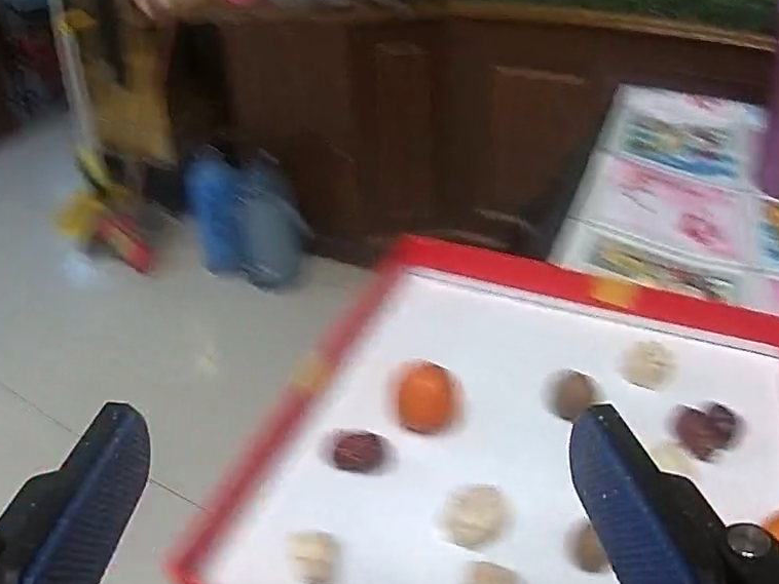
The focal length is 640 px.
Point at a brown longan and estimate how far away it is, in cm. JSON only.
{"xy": [575, 393], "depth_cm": 29.2}
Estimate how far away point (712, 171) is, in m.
0.560
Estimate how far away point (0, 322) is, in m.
1.729
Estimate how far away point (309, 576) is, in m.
0.222
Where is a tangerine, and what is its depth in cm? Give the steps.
Location: (425, 395)
Edge pixels: (425, 361), (425, 434)
Size in pixels = 434 − 361 = 73 px
Actual size ≈ 3.5 cm
Distance = focal length × actual size ÷ size in pixels = 640 × 3.5 ÷ 73 = 30.7 cm
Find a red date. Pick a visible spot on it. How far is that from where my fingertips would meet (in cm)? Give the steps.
Where the fingertips would meet: at (358, 404), depth ≈ 13.1 cm
Red date: at (359, 452), depth ≈ 27.2 cm
Ahead = object depth − fingertip depth = 27.2 − 13.1 = 14.1 cm
Right of the fingertips ≈ 0.0 cm
Down from the fingertips ≈ 6.0 cm
Distance = √(ahead² + right² + down²) = √(14.1² + 0.0² + 6.0²) = 15.3 cm
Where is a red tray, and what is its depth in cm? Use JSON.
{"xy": [583, 282], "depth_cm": 36.6}
